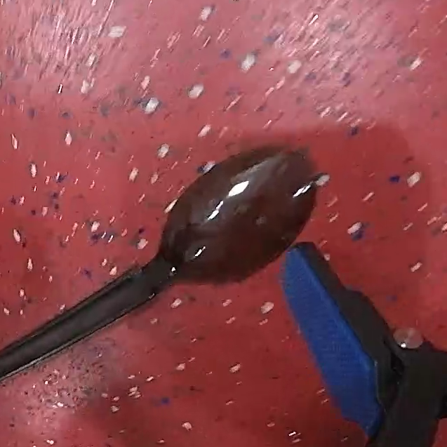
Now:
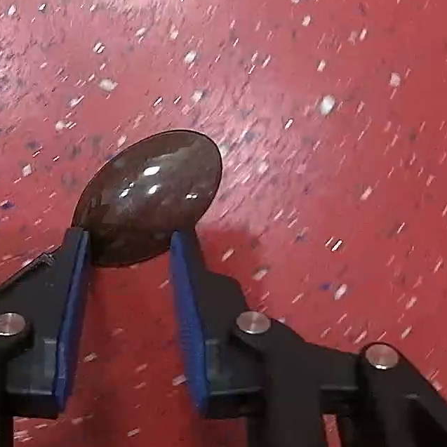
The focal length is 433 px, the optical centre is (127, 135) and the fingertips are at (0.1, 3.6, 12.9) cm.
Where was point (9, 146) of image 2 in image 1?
[46, 122]
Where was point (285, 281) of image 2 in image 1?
[350, 181]
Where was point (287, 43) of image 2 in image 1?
out of view
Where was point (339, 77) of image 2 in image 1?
out of view
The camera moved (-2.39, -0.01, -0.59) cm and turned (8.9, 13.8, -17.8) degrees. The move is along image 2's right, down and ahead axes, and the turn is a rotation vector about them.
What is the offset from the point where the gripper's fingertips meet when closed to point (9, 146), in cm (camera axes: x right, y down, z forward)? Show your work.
Match in image 1: (46, 122)
Lens distortion: small
Without the rotation = (46, 122) rotated by (-8.9, -13.8, 17.8) degrees = (-70, 147)
Shift in x = -70 − 9 = -79 px
Pixels from centre = -70 − 127 = -197 px
Depth = (focal length × move right − pixels from centre × move ahead) ÷ shift = (433 × (-2.39) − (-197) × (-0.59)) ÷ (-79) = (-1034.87 − 116.23) ÷ (-79) = -1151.1 ÷ (-79) = 14.6 cm
Right of the camera = (x − centre x) × depth ÷ focal length = (9 − 127) × 14.6 ÷ 433 = -4.0 cm
Down from the camera = (y − centre y) × depth ÷ focal length = (146 − 135) × 14.6 ÷ 433 = 0.4 cm
Offset = (right, down, depth) − fingertips = (-4.0, 0.4, 14.6) − (0.1, 3.6, 12.9) = (-4.1, -3.2, 1.7) cm
If I closed now, would that point be between the fingertips? no
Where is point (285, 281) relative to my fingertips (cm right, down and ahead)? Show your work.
Match in image 1: (350, 181)
Lens distortion: noticeable, but triangulation still works here
Without the rotation = (350, 181) rotated by (-8.9, -13.8, 17.8) degrees = (205, 291)
Shift in x = 205 − 285 = -80 px
Pixels from centre = 205 − 127 = 78 px
Depth = (focal length × move right − pixels from centre × move ahead) ÷ shift = (433 × (-2.39) − 78 × (-0.59)) ÷ (-80) = (-1034.87 − (-46.02)) ÷ (-80) = -988.85 ÷ (-80) = 12.4 cm
Right of the camera ≈ 4.9 cm
Down from the camera ≈ 4.6 cm
Offset = (right, down, depth) − fingertips = (4.9, 4.6, 12.4) − (0.1, 3.6, 12.9) = (4.8, 1.0, -0.5) cm
If I closed now, would that point be between the fingertips? maybe
